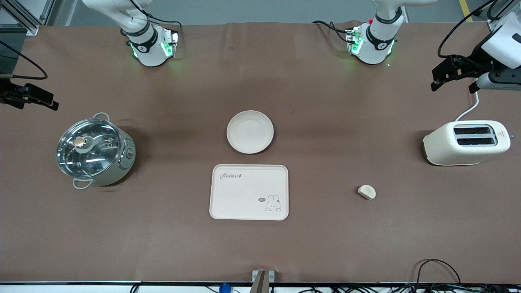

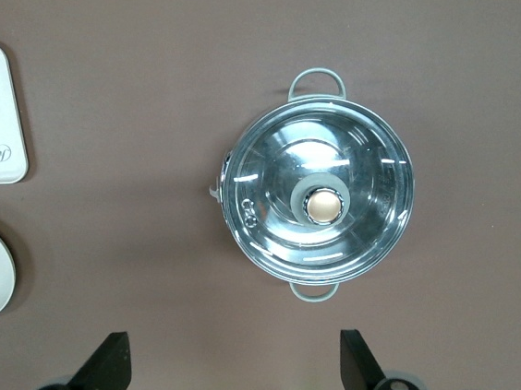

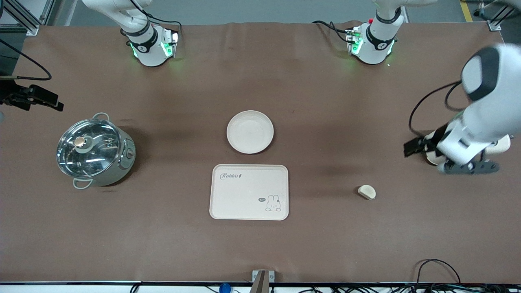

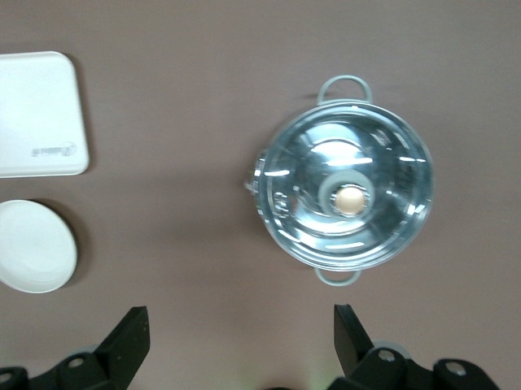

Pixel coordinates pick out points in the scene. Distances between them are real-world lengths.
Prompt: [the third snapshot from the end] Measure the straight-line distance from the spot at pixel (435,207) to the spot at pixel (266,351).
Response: 38.2 centimetres

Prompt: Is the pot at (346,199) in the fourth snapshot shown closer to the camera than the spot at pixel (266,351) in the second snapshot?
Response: yes

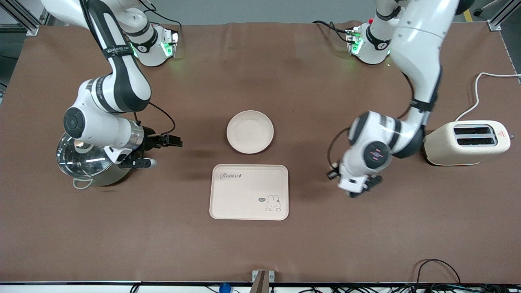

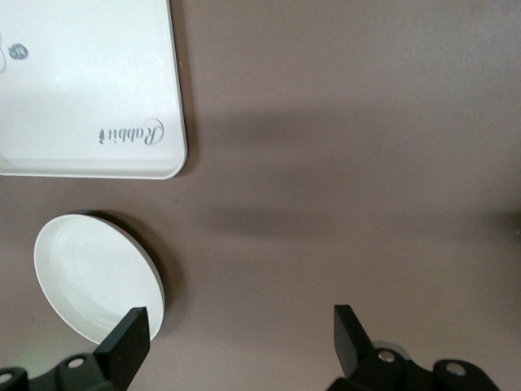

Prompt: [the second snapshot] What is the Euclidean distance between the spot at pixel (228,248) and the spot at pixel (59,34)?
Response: 42.2 centimetres

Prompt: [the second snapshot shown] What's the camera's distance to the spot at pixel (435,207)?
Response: 57.9 centimetres

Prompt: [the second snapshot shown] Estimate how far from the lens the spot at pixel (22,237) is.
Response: 60.6 centimetres

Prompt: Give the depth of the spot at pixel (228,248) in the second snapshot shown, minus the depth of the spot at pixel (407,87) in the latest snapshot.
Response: 35.0 centimetres

